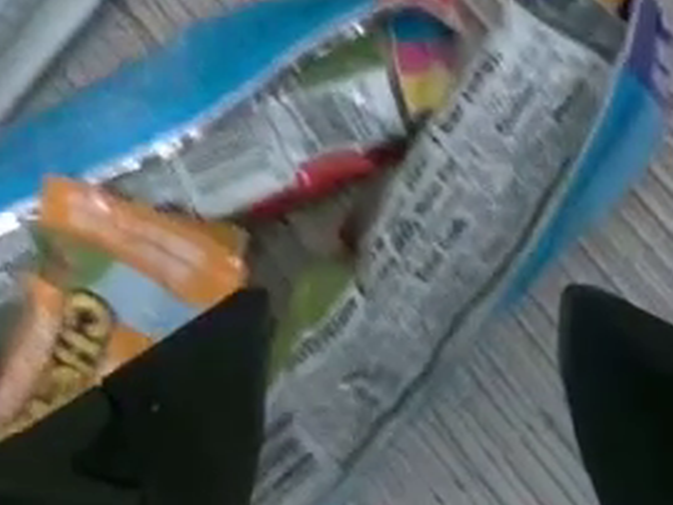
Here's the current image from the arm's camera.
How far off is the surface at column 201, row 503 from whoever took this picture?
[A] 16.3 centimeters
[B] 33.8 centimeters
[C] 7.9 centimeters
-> C
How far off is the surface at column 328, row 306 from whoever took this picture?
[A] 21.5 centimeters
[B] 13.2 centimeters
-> B
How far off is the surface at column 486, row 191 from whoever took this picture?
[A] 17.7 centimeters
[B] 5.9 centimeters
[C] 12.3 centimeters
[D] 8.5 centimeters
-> C
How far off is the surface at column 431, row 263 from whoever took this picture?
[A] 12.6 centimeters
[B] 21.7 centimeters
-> A
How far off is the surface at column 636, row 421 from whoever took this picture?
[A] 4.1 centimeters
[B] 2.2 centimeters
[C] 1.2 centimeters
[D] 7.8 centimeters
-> D
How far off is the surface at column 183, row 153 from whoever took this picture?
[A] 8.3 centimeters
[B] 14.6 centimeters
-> B
